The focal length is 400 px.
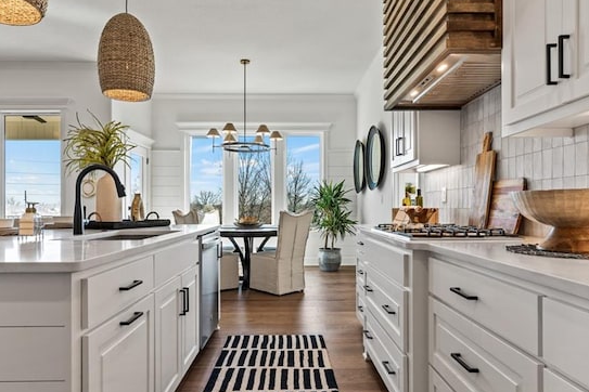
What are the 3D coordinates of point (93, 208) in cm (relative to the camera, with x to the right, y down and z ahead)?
(-275, 17, 550)

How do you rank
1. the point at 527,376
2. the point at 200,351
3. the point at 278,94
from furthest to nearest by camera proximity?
the point at 278,94 > the point at 200,351 > the point at 527,376

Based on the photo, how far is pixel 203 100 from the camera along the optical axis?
6886mm

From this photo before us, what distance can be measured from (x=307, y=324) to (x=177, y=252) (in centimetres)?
177

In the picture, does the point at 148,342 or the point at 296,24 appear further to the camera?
the point at 296,24

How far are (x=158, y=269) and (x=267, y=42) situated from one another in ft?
11.7

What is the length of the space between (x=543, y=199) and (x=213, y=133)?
4.58m

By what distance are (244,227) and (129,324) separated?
12.1ft

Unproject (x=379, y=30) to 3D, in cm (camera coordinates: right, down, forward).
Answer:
(91, -178, 438)

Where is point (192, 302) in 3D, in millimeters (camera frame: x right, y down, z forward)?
(-633, 663, 2480)

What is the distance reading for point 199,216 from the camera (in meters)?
6.16

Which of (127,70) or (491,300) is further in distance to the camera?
(127,70)

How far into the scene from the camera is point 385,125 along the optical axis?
484 cm

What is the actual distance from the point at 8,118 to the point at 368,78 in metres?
5.08

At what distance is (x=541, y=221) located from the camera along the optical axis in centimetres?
129

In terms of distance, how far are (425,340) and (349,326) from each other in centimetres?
182

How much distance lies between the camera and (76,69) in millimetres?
5511

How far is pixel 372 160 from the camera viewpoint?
5556 millimetres

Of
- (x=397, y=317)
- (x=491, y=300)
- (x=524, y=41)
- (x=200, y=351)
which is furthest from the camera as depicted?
(x=200, y=351)

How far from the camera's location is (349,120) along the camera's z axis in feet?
22.8

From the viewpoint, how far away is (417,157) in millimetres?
2825

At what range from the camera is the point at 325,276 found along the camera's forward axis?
5856 millimetres
